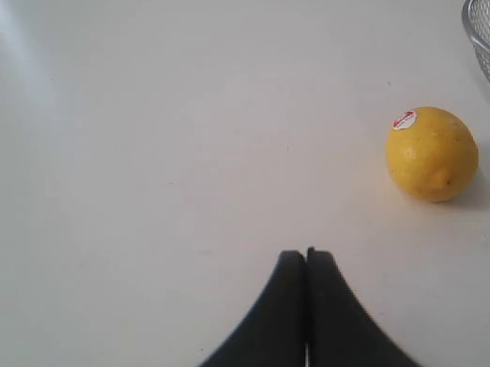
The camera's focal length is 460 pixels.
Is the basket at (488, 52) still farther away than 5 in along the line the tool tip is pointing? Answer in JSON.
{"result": true}
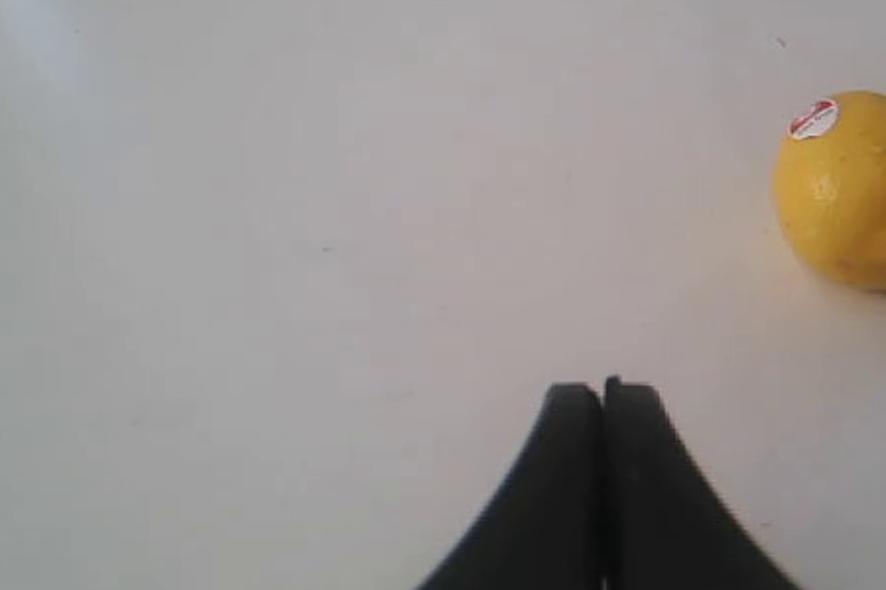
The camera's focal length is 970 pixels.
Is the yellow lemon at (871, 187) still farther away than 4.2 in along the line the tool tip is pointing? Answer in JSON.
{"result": true}
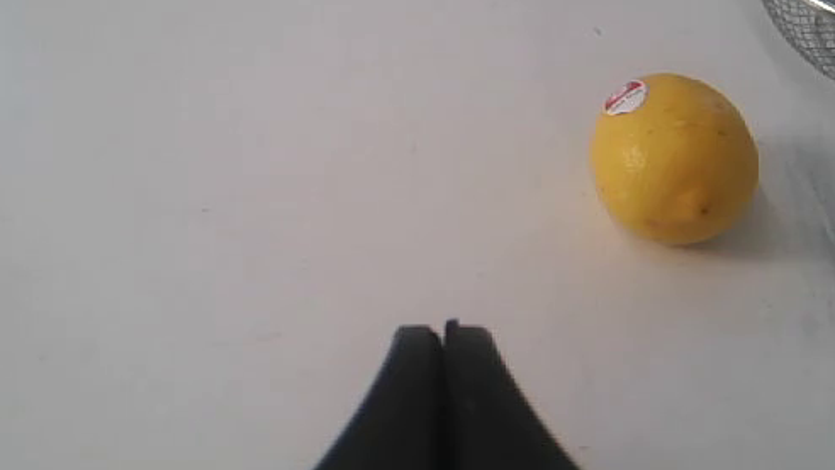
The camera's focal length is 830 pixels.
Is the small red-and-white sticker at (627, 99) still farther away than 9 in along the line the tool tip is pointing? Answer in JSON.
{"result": false}
